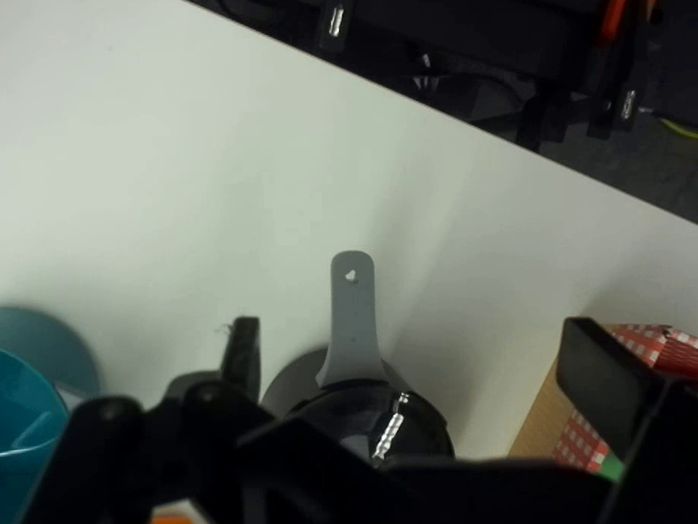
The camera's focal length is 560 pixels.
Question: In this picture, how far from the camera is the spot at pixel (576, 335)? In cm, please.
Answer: Roughly 15 centimetres from the viewpoint.

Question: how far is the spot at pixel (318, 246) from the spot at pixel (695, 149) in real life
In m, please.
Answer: approx 1.21 metres

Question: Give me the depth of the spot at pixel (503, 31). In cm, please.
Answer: It's 44 centimetres away.

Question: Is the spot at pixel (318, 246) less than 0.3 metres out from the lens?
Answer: No.

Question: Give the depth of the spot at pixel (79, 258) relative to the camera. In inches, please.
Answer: 13 inches, roughly.

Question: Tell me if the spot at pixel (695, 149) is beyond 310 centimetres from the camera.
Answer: No.

